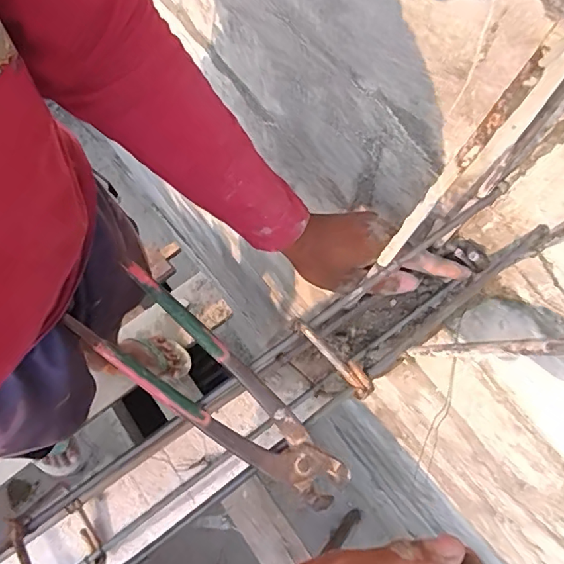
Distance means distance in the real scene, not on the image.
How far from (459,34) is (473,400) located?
1.742ft

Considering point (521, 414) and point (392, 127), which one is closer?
point (392, 127)

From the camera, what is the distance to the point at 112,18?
33.3 centimetres

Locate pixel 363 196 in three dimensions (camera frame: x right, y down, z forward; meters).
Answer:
(0.099, -0.105, 0.623)

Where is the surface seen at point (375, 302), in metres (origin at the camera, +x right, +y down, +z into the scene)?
(0.087, 0.019, 0.489)

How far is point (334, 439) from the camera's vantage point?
7.245 feet

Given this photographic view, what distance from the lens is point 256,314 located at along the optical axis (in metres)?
2.270

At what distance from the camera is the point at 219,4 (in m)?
0.626

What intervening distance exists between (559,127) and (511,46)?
0.200 ft

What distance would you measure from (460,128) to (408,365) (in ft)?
1.783

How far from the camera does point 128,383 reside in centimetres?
138.5

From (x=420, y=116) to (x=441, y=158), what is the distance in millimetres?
42

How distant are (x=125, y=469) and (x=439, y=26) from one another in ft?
1.487

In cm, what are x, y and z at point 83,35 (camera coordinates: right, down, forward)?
(-13.2, -16.3, 31.8)

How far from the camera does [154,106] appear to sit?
384 mm

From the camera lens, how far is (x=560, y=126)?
1.102 feet

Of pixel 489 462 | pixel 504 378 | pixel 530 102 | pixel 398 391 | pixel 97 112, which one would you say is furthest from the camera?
pixel 398 391

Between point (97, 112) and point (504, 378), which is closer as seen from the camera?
point (97, 112)

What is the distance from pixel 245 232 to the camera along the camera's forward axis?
48.9 centimetres

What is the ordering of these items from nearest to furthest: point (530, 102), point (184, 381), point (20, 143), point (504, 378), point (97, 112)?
point (20, 143)
point (530, 102)
point (97, 112)
point (504, 378)
point (184, 381)

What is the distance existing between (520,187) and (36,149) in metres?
0.354

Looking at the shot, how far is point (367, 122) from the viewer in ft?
1.689
